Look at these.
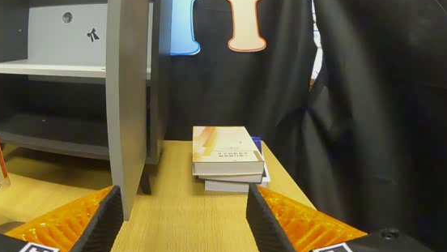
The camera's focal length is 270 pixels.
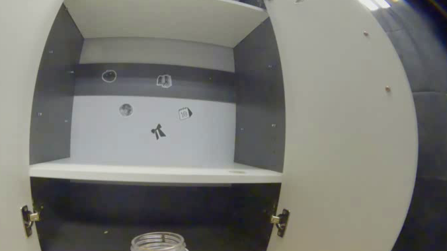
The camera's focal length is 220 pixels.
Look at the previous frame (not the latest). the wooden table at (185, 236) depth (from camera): 0.499 meters
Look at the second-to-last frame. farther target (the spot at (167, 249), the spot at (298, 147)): the spot at (298, 147)
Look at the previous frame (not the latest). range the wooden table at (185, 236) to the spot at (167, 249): 0.052 meters
